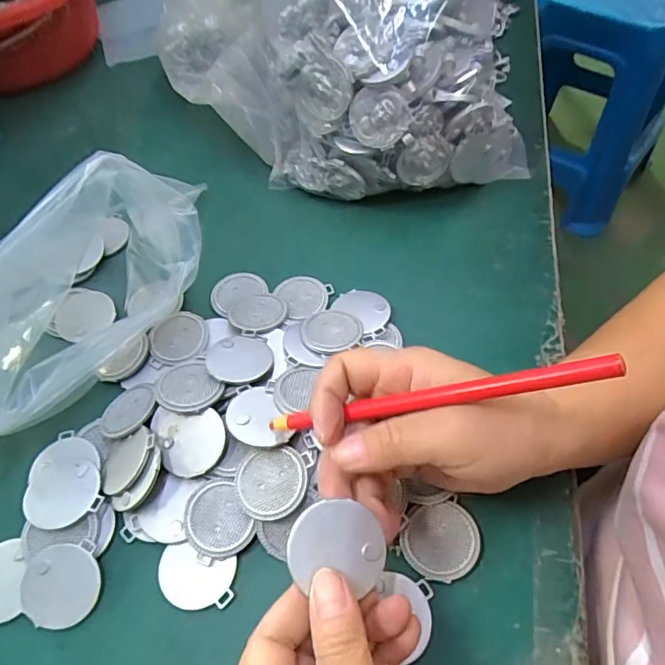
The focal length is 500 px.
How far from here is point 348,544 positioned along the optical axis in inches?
8.26

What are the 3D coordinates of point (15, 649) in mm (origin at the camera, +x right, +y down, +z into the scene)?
(-160, 161, 254)

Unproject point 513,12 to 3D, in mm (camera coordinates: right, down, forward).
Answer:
(188, -331, 520)

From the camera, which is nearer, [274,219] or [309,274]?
[309,274]

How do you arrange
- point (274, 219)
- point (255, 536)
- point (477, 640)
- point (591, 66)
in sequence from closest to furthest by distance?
1. point (477, 640)
2. point (255, 536)
3. point (274, 219)
4. point (591, 66)

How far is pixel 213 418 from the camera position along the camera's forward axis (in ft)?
0.951

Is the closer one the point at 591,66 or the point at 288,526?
the point at 288,526

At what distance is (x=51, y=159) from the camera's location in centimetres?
46.7

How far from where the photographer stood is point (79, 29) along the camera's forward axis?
51.1 centimetres

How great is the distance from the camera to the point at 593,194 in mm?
1197

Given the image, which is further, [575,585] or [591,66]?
[591,66]

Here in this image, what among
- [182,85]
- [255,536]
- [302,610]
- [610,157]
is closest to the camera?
[302,610]

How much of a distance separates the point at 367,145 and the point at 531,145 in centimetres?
16.9

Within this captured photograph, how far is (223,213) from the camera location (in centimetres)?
41.9

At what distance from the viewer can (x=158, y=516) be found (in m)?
0.280

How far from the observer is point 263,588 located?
266 millimetres

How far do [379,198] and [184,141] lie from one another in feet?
0.643

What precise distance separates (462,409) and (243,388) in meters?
0.137

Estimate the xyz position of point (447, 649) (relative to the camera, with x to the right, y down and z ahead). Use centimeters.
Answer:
(5.6, 15.4, 24.3)

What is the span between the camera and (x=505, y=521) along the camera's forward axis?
27.4 cm

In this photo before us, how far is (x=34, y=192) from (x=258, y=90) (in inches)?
8.72

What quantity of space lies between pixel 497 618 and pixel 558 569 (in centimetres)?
4.2

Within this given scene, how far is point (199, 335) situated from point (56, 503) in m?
0.130
